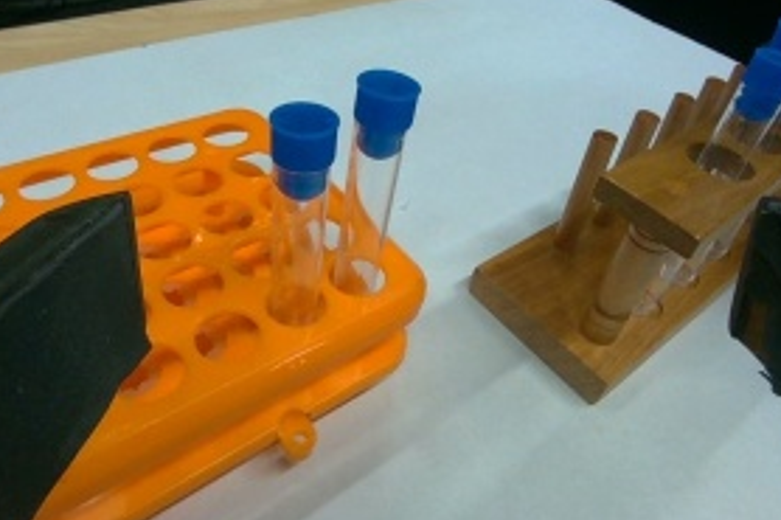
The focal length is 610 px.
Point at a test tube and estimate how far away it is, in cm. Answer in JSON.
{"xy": [386, 94], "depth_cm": 15.2}
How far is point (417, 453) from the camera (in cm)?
20.2
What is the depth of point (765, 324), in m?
0.079
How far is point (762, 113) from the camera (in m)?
0.192
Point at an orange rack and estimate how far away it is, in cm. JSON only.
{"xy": [228, 392], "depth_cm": 16.0}
